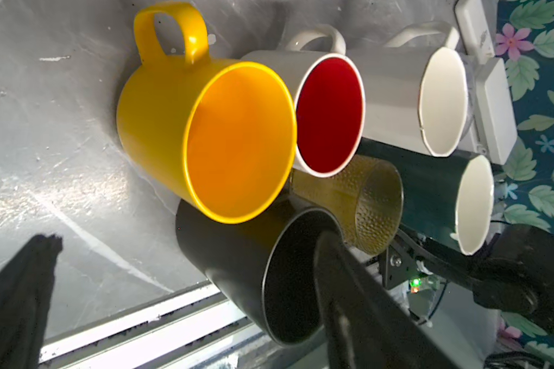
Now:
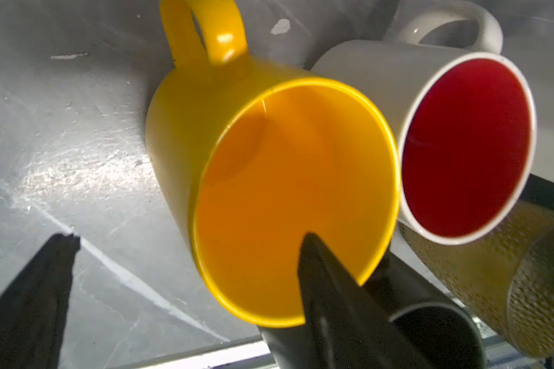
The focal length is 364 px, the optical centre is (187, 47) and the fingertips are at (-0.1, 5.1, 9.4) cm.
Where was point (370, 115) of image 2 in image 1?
[279, 87]
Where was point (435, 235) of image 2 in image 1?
[314, 171]
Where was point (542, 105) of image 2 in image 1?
[367, 87]
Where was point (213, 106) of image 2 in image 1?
[189, 83]
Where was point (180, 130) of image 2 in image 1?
[158, 106]
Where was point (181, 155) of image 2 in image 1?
[159, 125]
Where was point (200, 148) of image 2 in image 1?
[180, 115]
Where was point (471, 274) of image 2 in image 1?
[333, 202]
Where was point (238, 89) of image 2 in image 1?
[205, 71]
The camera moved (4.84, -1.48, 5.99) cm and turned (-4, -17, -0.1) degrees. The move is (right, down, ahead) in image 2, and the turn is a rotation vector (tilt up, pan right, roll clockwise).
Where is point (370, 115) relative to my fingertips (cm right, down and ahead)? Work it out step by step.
Same point in image 1: (279, 87)
Lens distortion: small
Without the rotation = (279, 87) rotated by (4, 17, 0.1) degrees = (406, 65)
Disparity in y = 65 - 115 = -50 px
Pixels from centre = 65 - 47 = 18 px
Depth = (focal length * move down - pixels from centre * move ahead) / disparity = (364 * (-1.48) - 18 * 5.99) / (-50) = (-538.72 - 107.82) / (-50) = -646.54 / (-50) = 12.9 cm
Right of the camera = (x - centre x) * depth / focal length = (370 - 187) * 12.9 / 364 = 6.5 cm
Down from the camera = (y - centre y) * depth / focal length = (115 - 47) * 12.9 / 364 = 2.4 cm
Offset = (right, down, depth) - fingertips = (6.5, 2.4, 12.9) - (-0.1, 5.1, 9.4) = (6.6, -2.7, 3.5) cm
If I closed now, would that point be between the fingertips? no
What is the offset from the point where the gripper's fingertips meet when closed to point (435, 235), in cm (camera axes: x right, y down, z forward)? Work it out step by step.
Same point in image 1: (314, 171)
Lens distortion: small
Without the rotation = (314, 171) rotated by (4, 17, 0.1) degrees = (448, 162)
Disparity in y = 162 - 235 = -73 px
Pixels from centre = 162 - 47 = 115 px
Depth = (focal length * move down - pixels from centre * move ahead) / disparity = (364 * (-1.48) - 115 * 5.99) / (-73) = (-538.72 - 688.85) / (-73) = -1227.57 / (-73) = 16.8 cm
Right of the camera: about 11.5 cm
Down from the camera: about 8.1 cm
Offset = (right, down, depth) - fingertips = (11.5, 8.1, 16.8) - (-0.1, 5.1, 9.4) = (11.6, 3.0, 7.4) cm
If I closed now, would that point be between the fingertips? no
